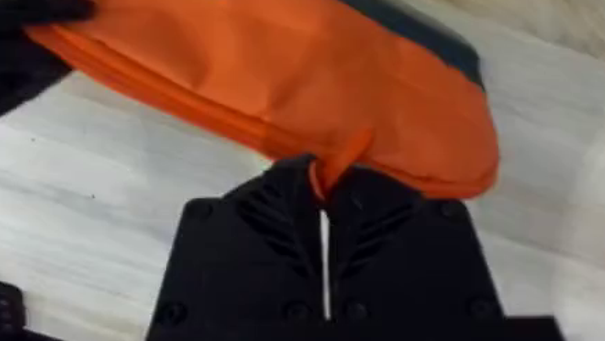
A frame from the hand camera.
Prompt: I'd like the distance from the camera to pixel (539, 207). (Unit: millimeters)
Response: 324 mm

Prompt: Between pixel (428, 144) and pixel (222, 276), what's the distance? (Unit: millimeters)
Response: 111 mm

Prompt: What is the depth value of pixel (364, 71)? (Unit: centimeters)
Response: 21.4 cm

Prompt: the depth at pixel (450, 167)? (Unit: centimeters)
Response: 21.3 cm

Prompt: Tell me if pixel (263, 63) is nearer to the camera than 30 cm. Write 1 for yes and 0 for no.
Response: 1

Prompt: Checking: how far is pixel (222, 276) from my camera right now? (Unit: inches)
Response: 5.5 in

